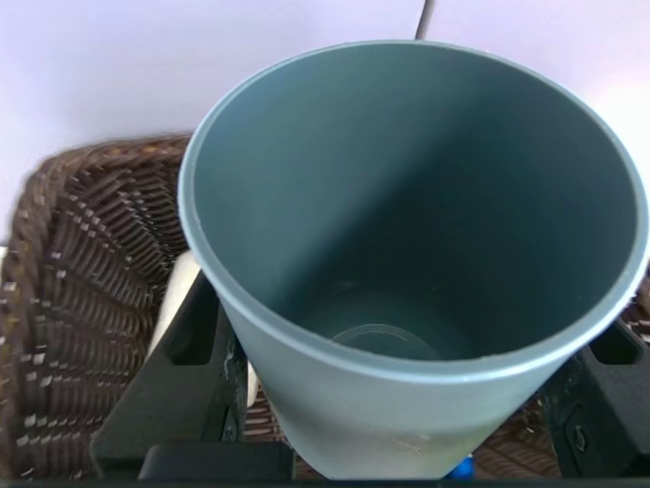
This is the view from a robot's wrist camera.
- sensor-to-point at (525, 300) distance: 4 in
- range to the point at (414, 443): 3 in
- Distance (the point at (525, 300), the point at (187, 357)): 3 in
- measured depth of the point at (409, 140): 4 in
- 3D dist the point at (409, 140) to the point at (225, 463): 3 in
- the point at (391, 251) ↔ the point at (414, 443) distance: 3 in
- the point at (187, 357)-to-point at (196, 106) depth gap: 5 in
